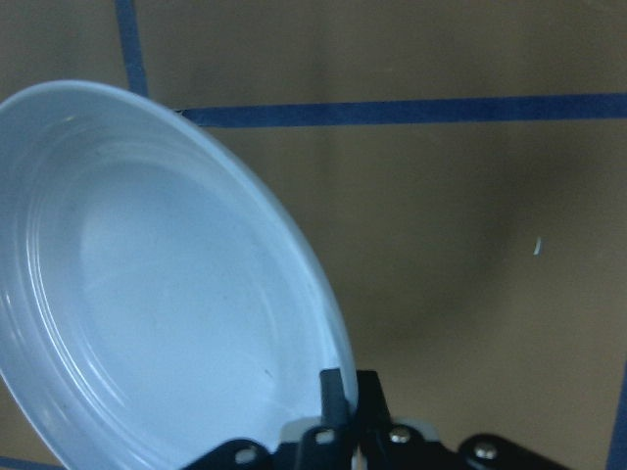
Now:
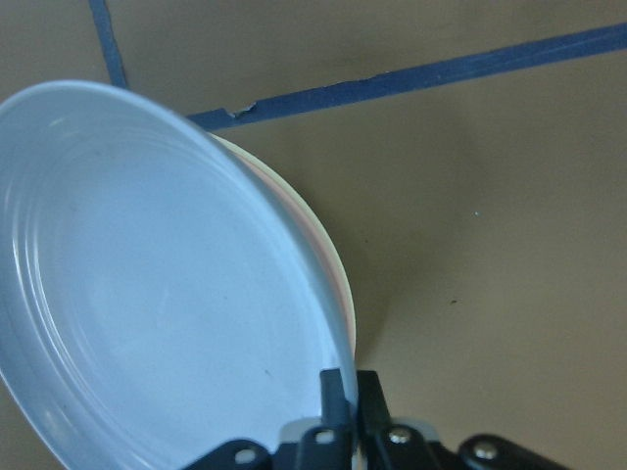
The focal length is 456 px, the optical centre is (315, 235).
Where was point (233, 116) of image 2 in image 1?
out of view
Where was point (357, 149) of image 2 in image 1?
out of view
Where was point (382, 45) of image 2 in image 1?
out of view
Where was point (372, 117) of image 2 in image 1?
out of view
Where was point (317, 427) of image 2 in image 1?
on the gripper
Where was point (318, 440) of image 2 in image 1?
on the gripper
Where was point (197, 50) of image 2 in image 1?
out of view
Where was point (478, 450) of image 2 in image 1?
on the gripper
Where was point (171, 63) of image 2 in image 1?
out of view
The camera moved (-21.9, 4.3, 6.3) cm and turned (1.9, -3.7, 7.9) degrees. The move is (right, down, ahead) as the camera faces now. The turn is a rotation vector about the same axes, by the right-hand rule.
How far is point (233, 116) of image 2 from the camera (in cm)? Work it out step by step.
Match in image 1: out of view, so can't triangulate
Depth by eye ~ 22.6 cm
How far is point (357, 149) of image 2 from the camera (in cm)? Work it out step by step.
Match in image 1: out of view, so can't triangulate
Depth by eye ~ 21.8 cm
